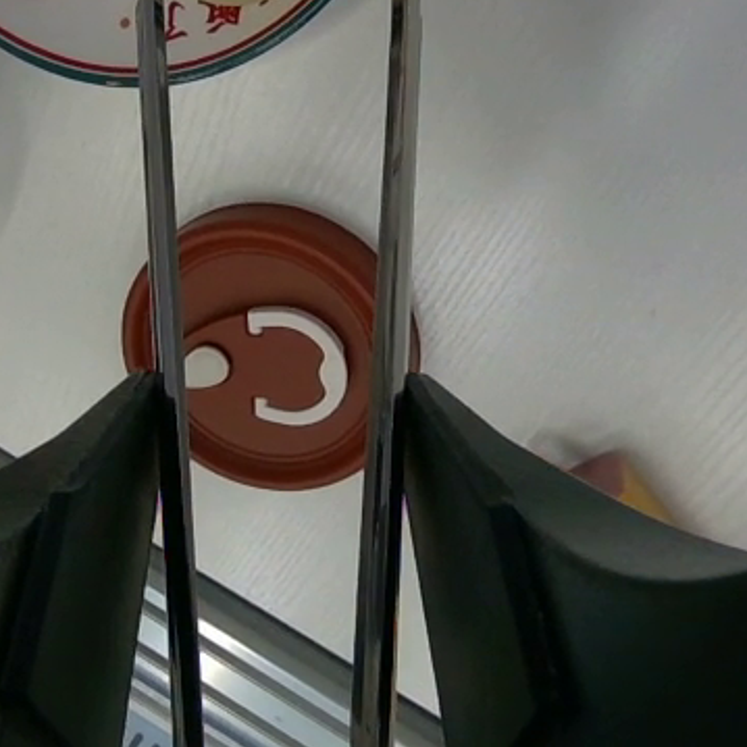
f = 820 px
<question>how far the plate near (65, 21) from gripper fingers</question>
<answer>0.185 m</answer>
